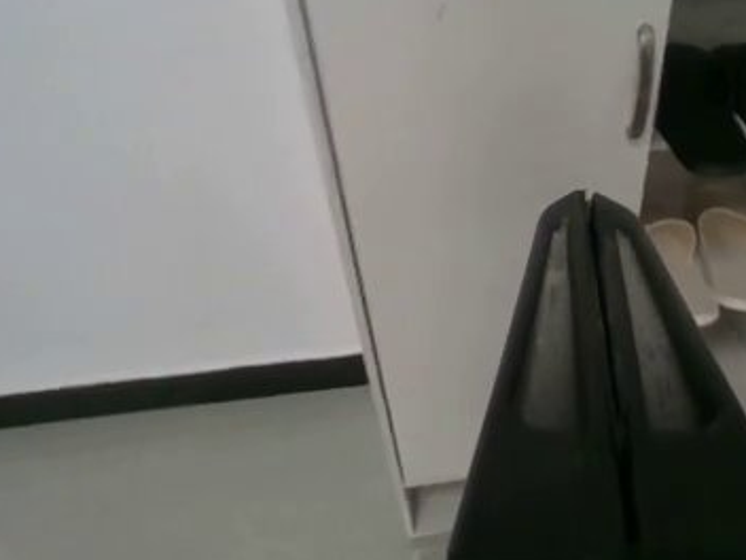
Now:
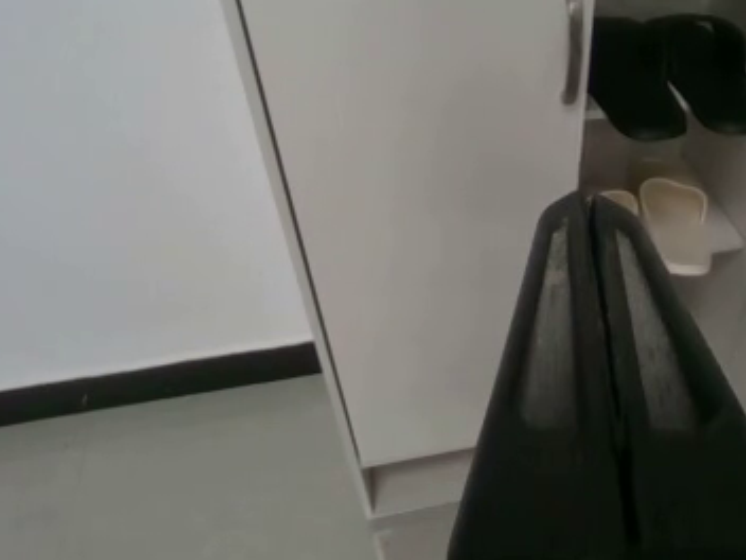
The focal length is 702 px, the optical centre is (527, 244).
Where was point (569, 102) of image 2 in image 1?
[634, 136]
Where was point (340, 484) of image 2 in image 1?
[382, 499]
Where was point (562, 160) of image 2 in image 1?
[621, 187]
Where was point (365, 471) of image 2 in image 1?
[408, 490]
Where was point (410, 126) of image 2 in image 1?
[472, 155]
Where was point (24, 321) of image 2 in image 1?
[91, 321]
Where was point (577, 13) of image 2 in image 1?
[648, 48]
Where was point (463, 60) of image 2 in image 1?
[529, 92]
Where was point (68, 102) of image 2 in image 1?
[143, 115]
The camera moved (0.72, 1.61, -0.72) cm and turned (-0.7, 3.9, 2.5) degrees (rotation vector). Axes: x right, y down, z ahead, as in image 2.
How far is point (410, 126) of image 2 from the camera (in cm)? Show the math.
In image 1: (472, 155)
Lens distortion: small
Corrected for the turn = (472, 155) rotated by (0.7, -3.9, -2.5) degrees = (419, 149)
Parallax in y = 149 - 126 = 23 px
Pixels from centre = 149 - 244 = -95 px
Depth = (focal length × move down - pixels from centre × move ahead) / parallax = (702 × 1.61 - (-95) × (-0.72)) / 23 = (1130.22 - 68.4) / 23 = 1061.82 / 23 = 46.2 cm
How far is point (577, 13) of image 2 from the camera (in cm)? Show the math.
In image 1: (648, 48)
Lens distortion: small
Corrected for the turn = (648, 48) rotated by (0.7, -3.9, -2.5) degrees = (591, 36)
Parallax in y = 36 - 13 = 23 px
Pixels from centre = 36 - 244 = -208 px
Depth = (focal length × move down - pixels from centre × move ahead) / parallax = (702 × 1.61 - (-208) × (-0.72)) / 23 = (1130.22 - 149.76) / 23 = 980.46 / 23 = 42.6 cm
